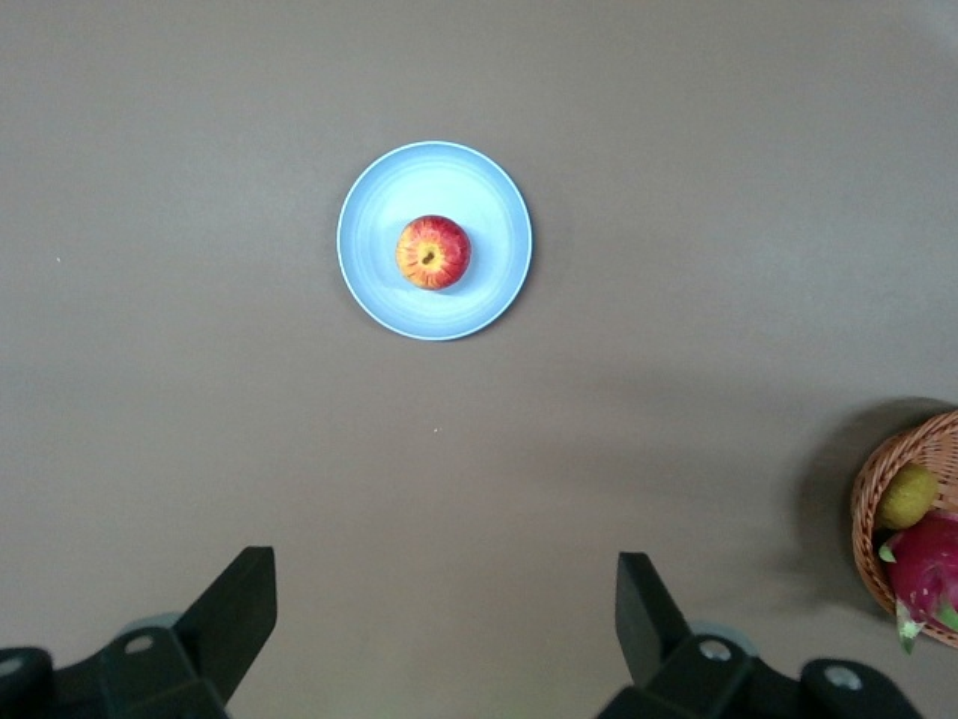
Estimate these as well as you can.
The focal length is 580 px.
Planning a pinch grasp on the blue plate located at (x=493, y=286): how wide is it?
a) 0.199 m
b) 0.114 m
a)
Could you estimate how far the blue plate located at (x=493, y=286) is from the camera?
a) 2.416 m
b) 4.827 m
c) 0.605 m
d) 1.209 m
c)
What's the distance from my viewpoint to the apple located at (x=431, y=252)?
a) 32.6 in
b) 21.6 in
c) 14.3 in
b)
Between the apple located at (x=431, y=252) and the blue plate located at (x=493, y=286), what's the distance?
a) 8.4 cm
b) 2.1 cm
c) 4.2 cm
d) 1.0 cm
a)
